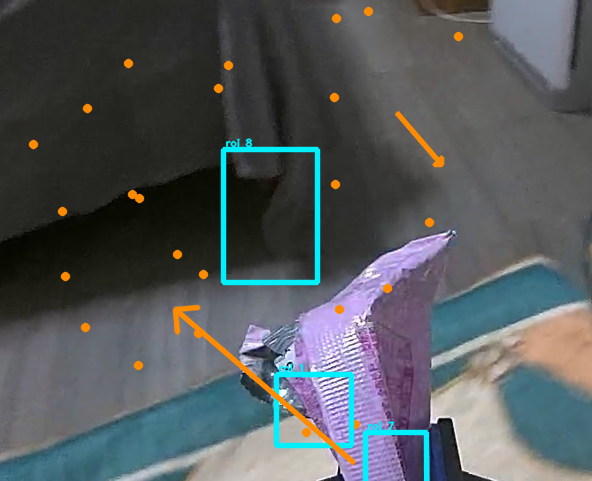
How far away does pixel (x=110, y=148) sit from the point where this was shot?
29.0 inches.

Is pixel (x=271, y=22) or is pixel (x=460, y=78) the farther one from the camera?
Pixel (x=460, y=78).

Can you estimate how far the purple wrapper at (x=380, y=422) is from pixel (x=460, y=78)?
47.8 inches.

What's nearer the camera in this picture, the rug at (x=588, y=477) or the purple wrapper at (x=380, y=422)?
The purple wrapper.

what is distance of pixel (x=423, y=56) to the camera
51.0 inches.

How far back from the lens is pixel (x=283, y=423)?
13.8 inches.

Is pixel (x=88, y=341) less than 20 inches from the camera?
No.

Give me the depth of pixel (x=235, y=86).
26.2 inches.

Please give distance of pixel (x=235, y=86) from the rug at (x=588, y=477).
22.6 inches.

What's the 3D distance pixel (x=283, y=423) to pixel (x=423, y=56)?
45.6 inches.

